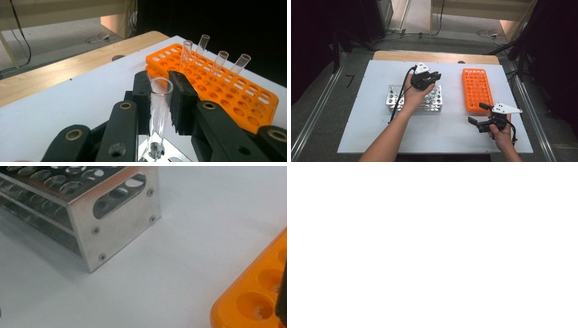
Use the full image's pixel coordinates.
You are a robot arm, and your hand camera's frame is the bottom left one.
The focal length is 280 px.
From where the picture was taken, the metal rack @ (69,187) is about 0.228 metres away.
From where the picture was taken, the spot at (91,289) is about 0.238 metres away.
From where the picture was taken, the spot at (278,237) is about 0.191 metres away.
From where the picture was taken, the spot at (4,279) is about 0.259 metres away.
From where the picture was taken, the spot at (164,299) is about 0.222 metres away.
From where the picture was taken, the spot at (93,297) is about 0.231 metres away.
